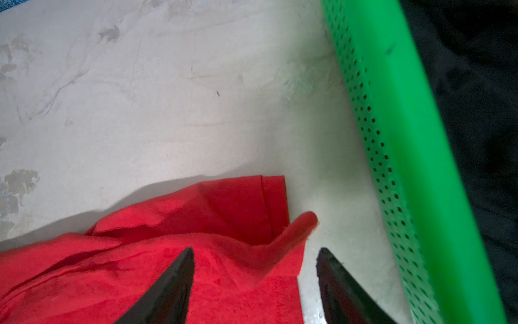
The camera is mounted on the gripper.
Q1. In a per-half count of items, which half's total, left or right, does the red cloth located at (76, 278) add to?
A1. Left

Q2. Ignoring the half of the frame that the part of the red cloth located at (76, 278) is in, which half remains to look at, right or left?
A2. Right

